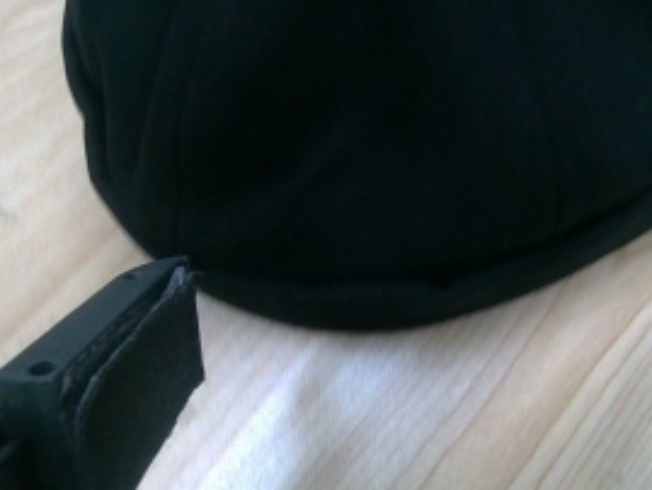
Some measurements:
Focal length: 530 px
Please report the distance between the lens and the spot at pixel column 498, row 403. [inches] That's 5.6 in.
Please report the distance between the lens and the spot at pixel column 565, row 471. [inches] That's 5.2 in.
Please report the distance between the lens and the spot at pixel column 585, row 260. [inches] That's 5.7 in.
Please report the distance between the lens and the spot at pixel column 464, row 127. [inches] That's 4.5 in.
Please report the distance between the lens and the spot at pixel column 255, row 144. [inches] That's 4.8 in.
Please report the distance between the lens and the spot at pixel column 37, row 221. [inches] That's 7.4 in.
